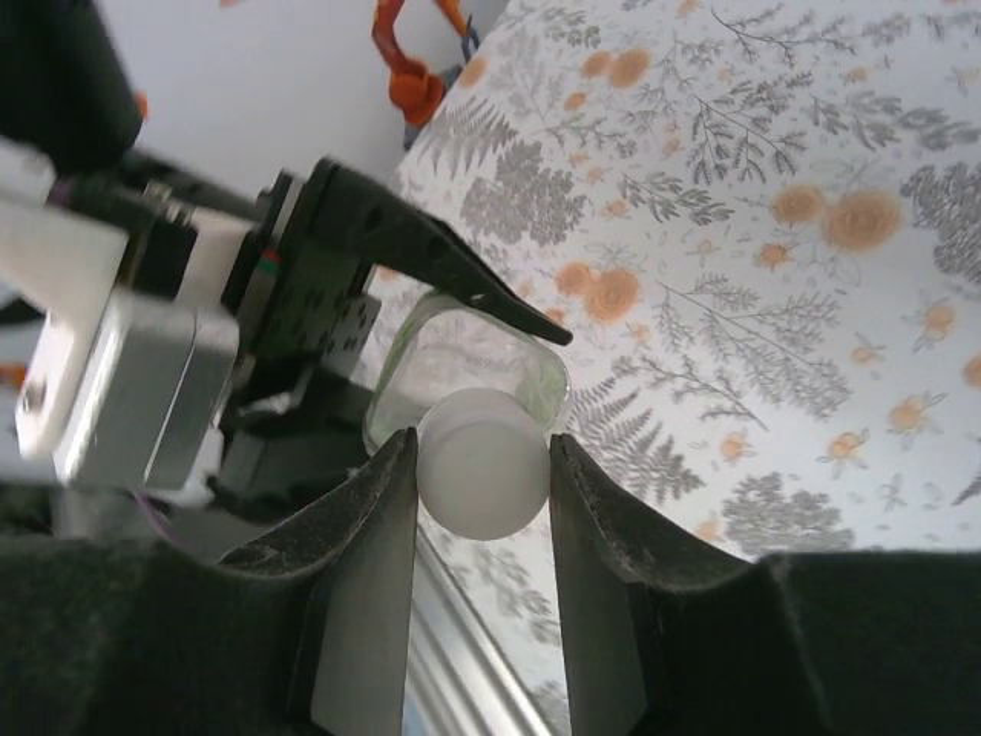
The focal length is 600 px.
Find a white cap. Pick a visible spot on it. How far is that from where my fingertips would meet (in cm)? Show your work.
Where the fingertips would meet: at (486, 443), depth ≈ 14.9 cm
White cap: at (482, 468), depth ≈ 13.5 cm
Ahead = object depth − fingertip depth = 13.5 − 14.9 = -1.4 cm
Right of the fingertips ≈ -0.1 cm
Down from the fingertips ≈ 0.4 cm
Straight-line distance = √(ahead² + right² + down²) = √((-1.4)² + (-0.1)² + 0.4²) = 1.5 cm
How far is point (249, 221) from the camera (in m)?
0.18
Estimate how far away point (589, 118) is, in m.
0.55
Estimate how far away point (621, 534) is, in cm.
8.4
